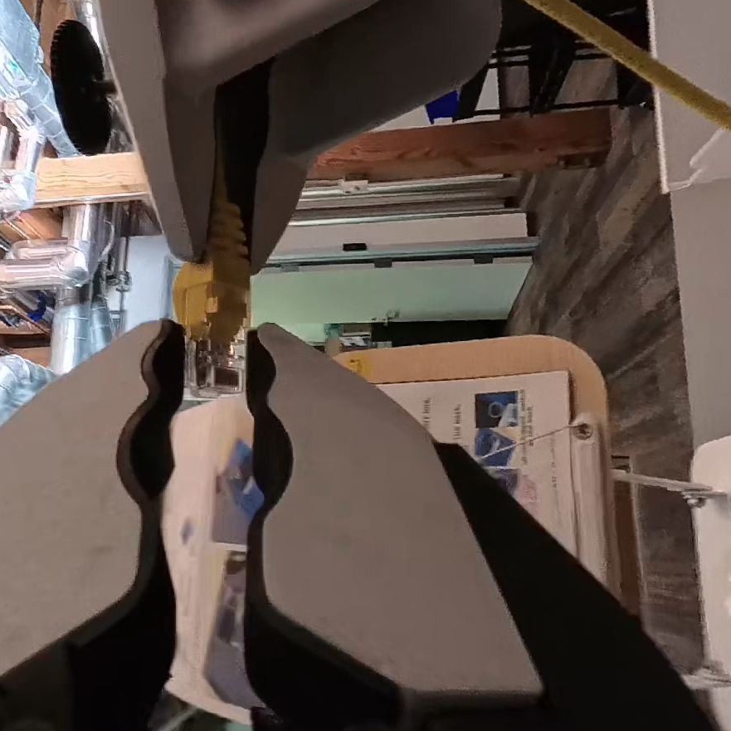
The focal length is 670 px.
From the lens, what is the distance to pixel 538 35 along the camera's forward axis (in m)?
2.02

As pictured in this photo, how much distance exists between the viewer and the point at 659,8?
19.52 inches

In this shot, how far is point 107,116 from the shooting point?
2120 millimetres

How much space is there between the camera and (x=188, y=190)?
0.404ft

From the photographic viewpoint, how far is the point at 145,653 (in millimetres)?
68

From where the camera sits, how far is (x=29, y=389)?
2.88m

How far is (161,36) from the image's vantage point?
11.1cm
